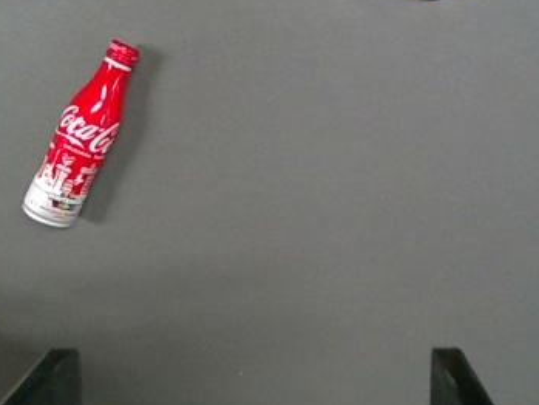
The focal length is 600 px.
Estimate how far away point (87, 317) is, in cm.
62.8
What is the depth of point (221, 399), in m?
0.638
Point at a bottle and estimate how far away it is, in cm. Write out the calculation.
Position in the image: (88, 124)
Edges: (43, 221), (128, 44)
Size in the image = √((128 − 43)² + (221 − 44)²) = 196 px
True size ≈ 18.7 cm
Depth = focal length × true size ÷ size in the image = 600 × 18.7 ÷ 196 = 57.2 cm
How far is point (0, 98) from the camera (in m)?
0.602
